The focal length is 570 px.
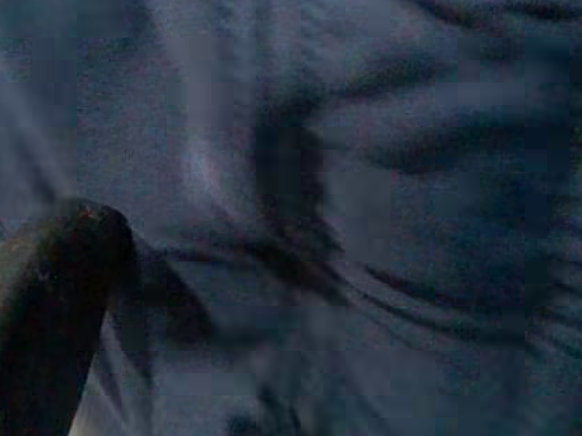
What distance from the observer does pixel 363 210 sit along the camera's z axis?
6.7 centimetres

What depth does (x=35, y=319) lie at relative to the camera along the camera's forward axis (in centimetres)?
6.5

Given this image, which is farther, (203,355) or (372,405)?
(203,355)

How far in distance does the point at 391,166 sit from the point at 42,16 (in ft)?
0.185

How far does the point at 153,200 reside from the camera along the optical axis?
0.311 ft

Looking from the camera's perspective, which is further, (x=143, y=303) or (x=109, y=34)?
(x=143, y=303)

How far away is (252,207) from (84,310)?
2.8 centimetres

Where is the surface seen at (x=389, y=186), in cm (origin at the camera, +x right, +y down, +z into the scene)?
(1.1, -0.4, 6.4)

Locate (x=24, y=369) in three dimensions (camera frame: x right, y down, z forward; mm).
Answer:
(-29, 17, 62)

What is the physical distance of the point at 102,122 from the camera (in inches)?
3.56

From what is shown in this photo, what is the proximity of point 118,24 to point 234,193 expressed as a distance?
3.0 cm

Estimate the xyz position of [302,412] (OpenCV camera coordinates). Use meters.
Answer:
(0.002, 0.032, 0.096)

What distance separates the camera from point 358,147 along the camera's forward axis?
64 mm

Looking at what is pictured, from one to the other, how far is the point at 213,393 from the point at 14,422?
5.1 centimetres

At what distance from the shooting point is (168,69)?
0.263ft

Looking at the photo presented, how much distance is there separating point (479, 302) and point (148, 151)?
0.178 feet

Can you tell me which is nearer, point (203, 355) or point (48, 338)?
point (48, 338)

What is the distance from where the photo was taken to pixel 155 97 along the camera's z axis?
8.4 cm

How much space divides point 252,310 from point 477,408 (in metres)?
0.040

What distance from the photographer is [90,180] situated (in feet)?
0.321

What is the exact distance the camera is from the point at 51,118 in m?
0.092
